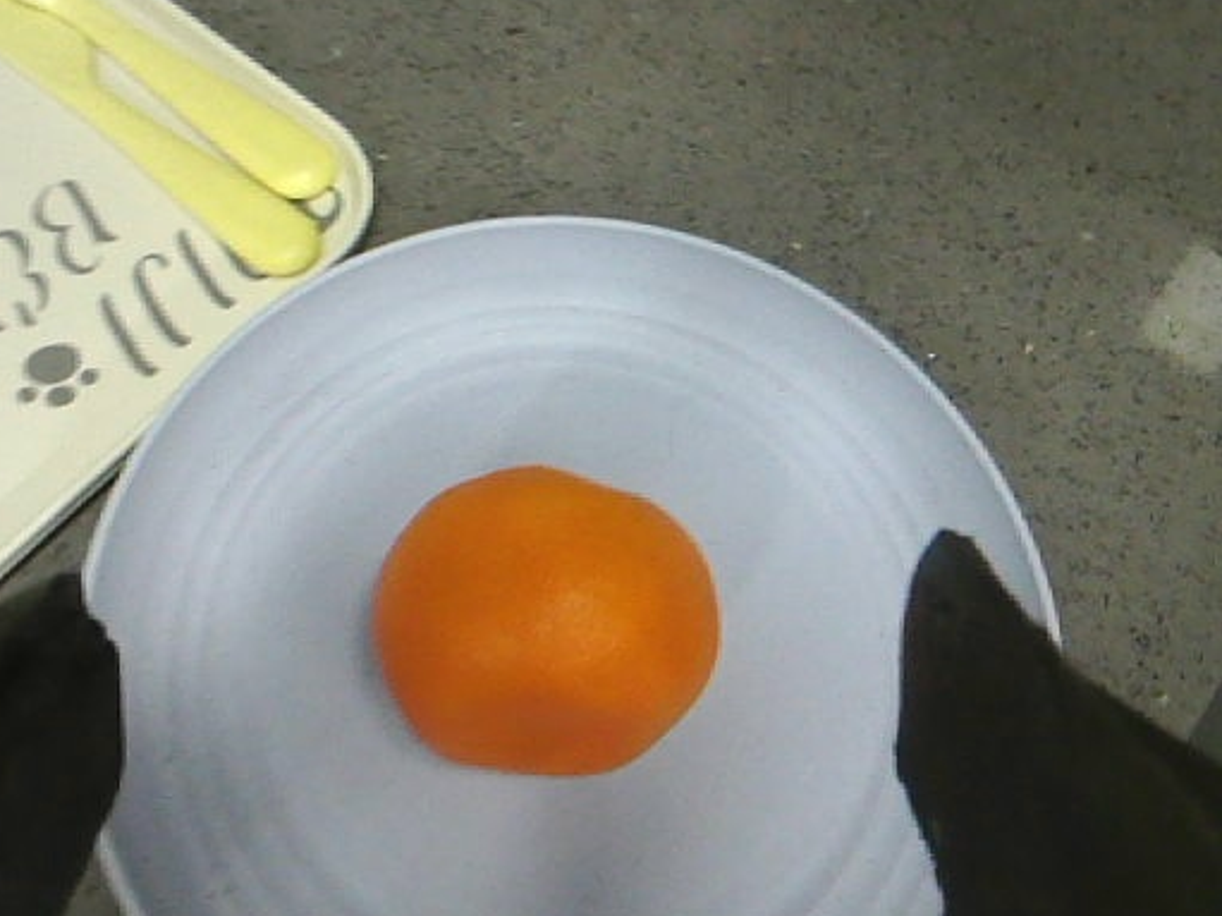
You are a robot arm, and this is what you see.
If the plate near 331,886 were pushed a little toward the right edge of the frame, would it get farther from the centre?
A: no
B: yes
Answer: A
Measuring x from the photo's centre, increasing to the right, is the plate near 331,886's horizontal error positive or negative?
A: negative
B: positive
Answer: A
